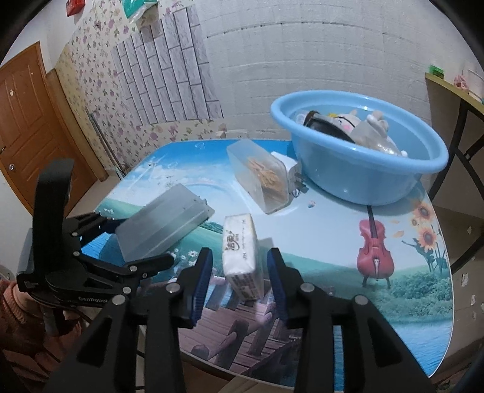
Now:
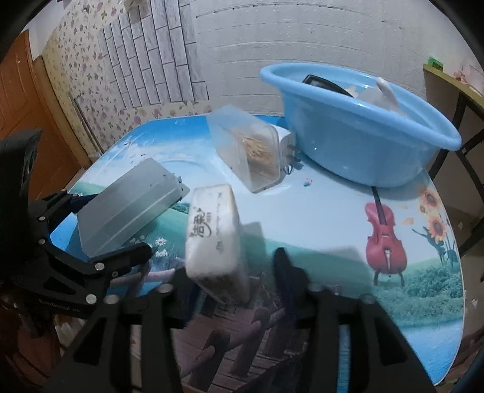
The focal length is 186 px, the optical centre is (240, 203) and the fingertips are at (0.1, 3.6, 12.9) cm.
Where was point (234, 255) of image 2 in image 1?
[254, 262]
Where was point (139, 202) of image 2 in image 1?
[174, 222]
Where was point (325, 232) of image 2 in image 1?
[324, 245]
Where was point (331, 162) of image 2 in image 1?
[332, 186]
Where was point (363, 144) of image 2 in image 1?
[356, 174]
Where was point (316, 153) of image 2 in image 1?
[319, 179]
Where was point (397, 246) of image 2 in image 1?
[385, 256]
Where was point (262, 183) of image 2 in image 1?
[274, 206]
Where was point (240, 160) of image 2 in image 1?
[255, 187]
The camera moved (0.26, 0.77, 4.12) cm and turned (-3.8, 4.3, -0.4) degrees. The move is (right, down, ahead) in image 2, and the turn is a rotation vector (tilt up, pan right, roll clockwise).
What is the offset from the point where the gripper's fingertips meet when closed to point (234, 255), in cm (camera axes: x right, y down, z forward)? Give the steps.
In image 1: (254, 262)
Lens distortion: small
With the camera's turn undone = (254, 262) rotated by (3.8, -4.3, 0.4) degrees = (240, 249)
Shift in x = 240 - 234 = 6 px, too small to triangulate
Estimated depth ≈ 7.3 cm
Right of the camera = (x - centre x) × depth / focal length = (234 - 240) × 7.3 / 186 = -0.2 cm
Down from the camera = (y - centre y) × depth / focal length = (255 - 203) × 7.3 / 186 = 2.0 cm
Offset = (right, down, depth) - fingertips = (-0.2, 2.0, 7.3) - (0.1, 3.6, 12.9) = (-0.3, -1.6, -5.6) cm
Between the fingers? no
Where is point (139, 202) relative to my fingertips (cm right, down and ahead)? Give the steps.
In image 1: (174, 222)
Lens distortion: too large to triangulate
Estimated depth ≈ 14.6 cm
Right of the camera ≈ -8.8 cm
Down from the camera ≈ -0.2 cm
Offset = (right, down, depth) - fingertips = (-8.8, -0.2, 14.6) - (0.1, 3.6, 12.9) = (-8.9, -3.8, 1.7) cm
Between the fingers? no
